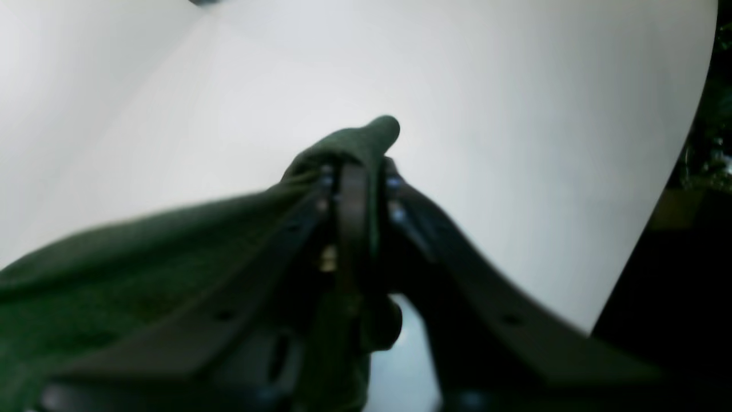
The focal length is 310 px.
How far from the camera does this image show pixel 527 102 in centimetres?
28.8

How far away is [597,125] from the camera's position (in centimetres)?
29.7

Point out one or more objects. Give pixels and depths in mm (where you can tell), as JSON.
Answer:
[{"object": "table", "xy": [514, 114], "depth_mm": 282}, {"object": "t-shirt", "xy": [171, 240]}]

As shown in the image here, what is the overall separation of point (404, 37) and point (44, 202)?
29.4cm

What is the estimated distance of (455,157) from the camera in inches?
10.28

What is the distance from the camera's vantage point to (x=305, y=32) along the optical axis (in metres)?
0.26

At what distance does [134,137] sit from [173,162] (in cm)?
3.3

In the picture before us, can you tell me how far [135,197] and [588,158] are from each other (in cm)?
36.6

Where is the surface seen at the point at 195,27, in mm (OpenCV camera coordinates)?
(-136, -142, 246)

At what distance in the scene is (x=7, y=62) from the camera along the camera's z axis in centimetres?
21.6

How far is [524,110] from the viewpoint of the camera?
0.29 meters

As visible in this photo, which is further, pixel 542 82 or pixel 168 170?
pixel 542 82

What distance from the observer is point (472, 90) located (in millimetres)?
280

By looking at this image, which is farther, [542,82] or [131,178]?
[542,82]

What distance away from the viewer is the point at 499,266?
0.802 ft

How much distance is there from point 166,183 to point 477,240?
0.755 feet

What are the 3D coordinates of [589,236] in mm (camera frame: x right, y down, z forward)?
(189, 26, 265)
